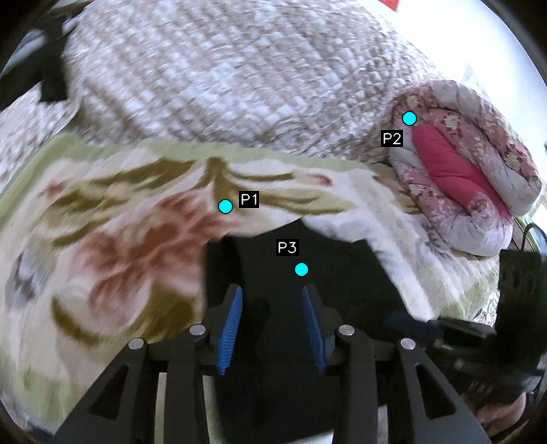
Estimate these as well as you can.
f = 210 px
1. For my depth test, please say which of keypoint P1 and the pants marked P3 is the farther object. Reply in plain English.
Between keypoint P1 and the pants marked P3, the one lying at greater depth is keypoint P1.
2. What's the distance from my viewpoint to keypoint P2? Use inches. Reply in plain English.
The distance from the camera to keypoint P2 comes out to 16.8 inches.
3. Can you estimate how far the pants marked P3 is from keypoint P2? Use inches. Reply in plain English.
Keypoint P2 and the pants marked P3 sit about 21.8 inches from each other.
